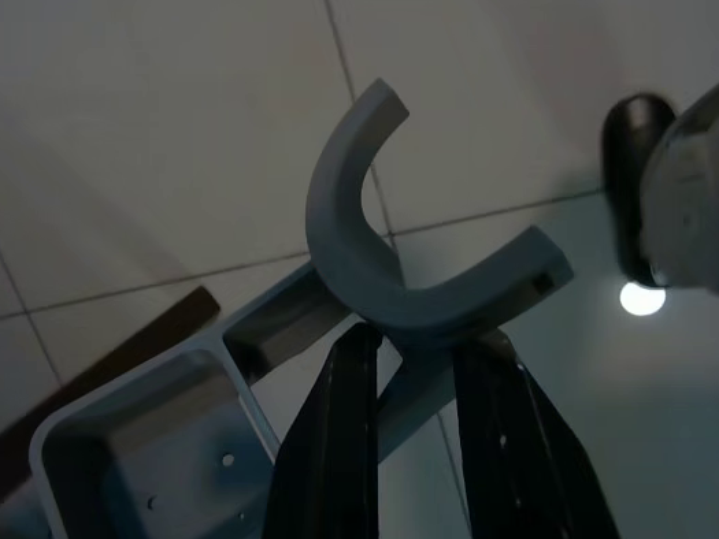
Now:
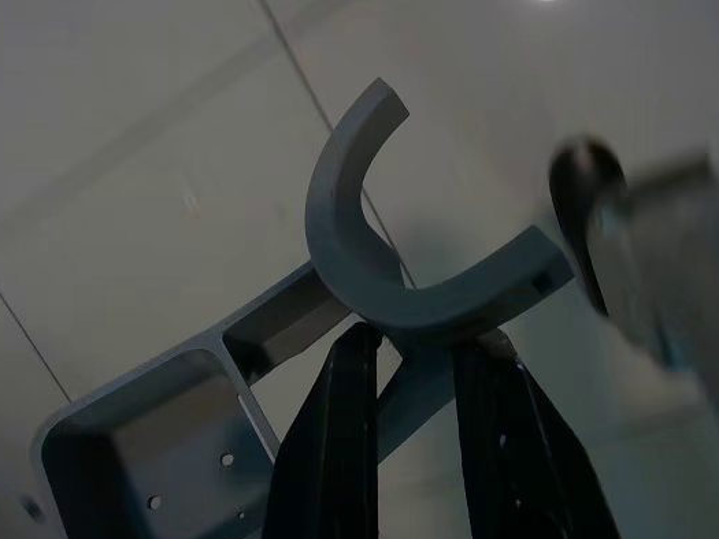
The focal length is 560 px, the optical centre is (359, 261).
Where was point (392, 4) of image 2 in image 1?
out of view
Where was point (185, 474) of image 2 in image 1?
moved
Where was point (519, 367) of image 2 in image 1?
on the gripper
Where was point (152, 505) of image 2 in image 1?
moved
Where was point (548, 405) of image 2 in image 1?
on the gripper
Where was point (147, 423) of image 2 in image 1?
moved
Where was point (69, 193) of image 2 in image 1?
out of view
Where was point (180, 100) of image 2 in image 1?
out of view
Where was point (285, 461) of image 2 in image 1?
on the gripper
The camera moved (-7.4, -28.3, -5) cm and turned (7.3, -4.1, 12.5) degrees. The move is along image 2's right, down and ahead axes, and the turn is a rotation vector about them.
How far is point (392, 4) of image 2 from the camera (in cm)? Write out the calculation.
Match in image 1: out of view, so can't triangulate
Depth ≈ 57.6 cm
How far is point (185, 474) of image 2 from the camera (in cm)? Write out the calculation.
Match in image 1: it moved, so can't triangulate
Depth ≈ 13.0 cm
